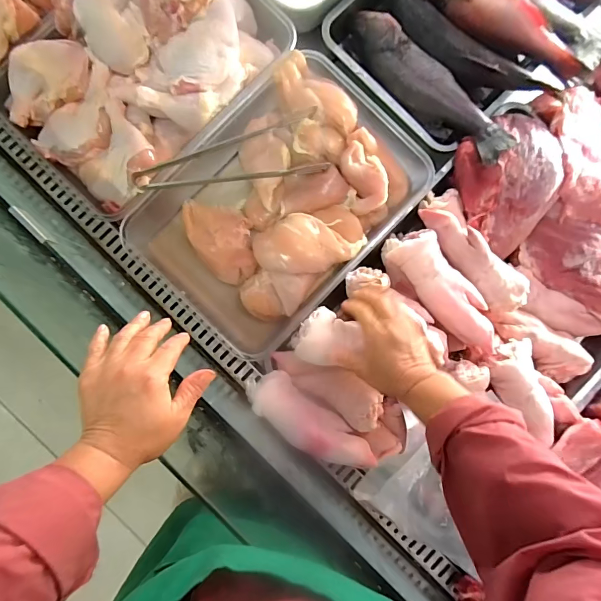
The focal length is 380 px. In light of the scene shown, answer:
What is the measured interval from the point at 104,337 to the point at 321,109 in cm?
45.8

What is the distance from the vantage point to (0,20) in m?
0.576

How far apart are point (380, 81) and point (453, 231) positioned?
0.897ft

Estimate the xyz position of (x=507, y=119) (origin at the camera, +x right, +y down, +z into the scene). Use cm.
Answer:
(31.0, -27.0, 61.7)

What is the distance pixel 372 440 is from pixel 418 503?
0.359 feet

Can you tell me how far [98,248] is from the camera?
1.868ft

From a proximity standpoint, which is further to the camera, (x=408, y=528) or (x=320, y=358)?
(x=408, y=528)

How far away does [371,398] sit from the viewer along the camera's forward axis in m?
0.510

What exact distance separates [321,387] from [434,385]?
0.557 feet

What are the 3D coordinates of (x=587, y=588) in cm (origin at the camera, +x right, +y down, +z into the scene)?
(17.4, 17.7, 22.8)

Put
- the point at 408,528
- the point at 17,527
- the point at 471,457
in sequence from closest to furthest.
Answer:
the point at 17,527, the point at 471,457, the point at 408,528

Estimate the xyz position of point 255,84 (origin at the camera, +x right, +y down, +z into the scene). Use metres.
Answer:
(-0.070, -0.322, 0.605)

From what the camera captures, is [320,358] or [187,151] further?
[187,151]

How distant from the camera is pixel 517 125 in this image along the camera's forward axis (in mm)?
610

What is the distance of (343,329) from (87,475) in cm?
32.5

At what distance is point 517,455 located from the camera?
0.329m

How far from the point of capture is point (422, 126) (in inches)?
25.13

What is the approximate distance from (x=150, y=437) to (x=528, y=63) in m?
0.791

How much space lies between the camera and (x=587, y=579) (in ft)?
0.763

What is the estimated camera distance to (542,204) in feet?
1.977

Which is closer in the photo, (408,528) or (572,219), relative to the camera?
(408,528)

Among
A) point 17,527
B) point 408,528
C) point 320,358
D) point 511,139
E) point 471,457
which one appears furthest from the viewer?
point 511,139

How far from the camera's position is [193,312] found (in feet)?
1.857
